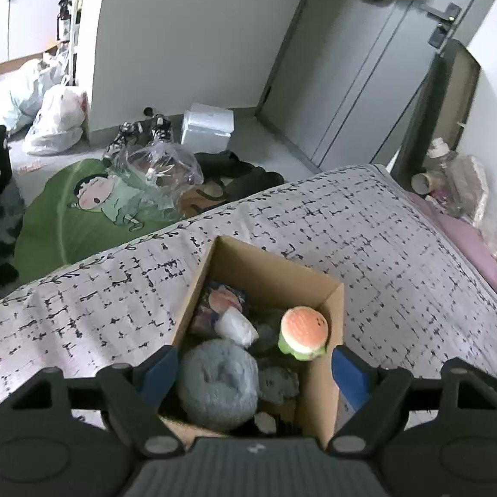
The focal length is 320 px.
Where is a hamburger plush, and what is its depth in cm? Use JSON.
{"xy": [303, 332], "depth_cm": 31.8}
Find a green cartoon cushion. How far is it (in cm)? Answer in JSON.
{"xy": [87, 211], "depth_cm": 93.3}
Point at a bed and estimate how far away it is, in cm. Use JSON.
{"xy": [388, 254], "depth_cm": 53.9}
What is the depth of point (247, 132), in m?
1.490
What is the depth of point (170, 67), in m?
1.065
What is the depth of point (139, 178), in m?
1.002
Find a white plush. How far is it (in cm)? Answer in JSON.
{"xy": [236, 327], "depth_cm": 30.1}
